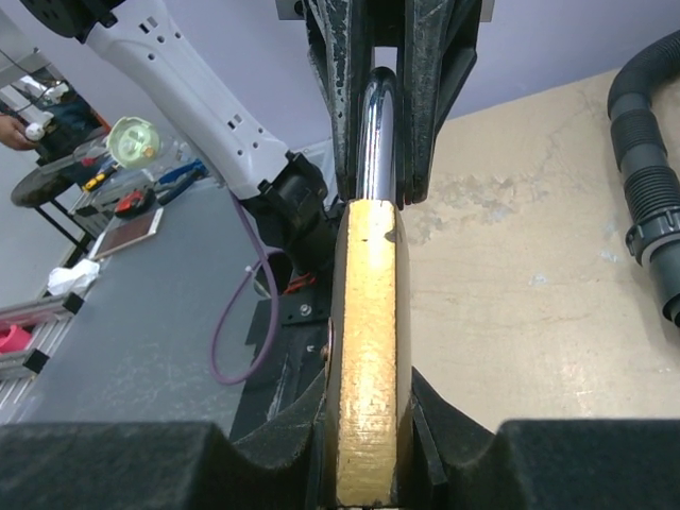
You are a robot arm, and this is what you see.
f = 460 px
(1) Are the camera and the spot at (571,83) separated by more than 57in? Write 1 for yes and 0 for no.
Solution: 0
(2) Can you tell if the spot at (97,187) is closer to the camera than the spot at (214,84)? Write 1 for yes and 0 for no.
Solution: 0
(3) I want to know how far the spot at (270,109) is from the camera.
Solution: About 31.4in.
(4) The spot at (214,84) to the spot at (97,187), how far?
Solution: Straight line: 39.5in.
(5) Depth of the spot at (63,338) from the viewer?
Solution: Close to 30.2in.
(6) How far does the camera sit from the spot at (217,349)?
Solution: Estimated at 22.9in.
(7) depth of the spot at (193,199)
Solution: The camera is 35.3in from the spot at (193,199).
